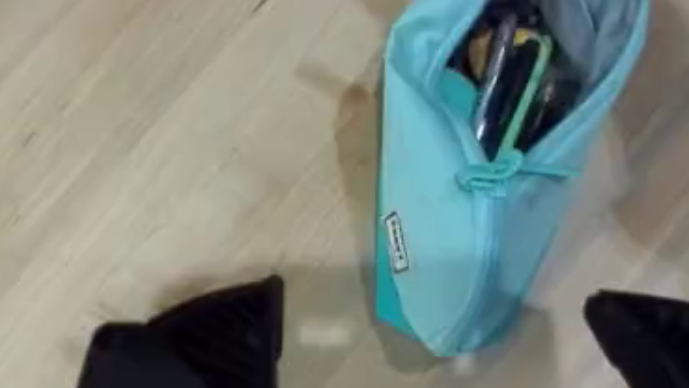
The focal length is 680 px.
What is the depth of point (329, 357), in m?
0.404
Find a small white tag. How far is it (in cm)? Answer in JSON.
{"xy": [398, 260], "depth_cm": 36.9}
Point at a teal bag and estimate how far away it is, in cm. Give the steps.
Position in the image: (469, 206)
Edges: (384, 79), (577, 169)
Size in the image = √((577 - 384)² + (169 - 79)²) = 213 px
Physical size ≈ 10.8 cm
Depth = focal length · physical size / size in the image = 680 · 10.8 / 213 = 34.5 cm
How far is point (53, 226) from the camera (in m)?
0.420
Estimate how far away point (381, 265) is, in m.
0.398
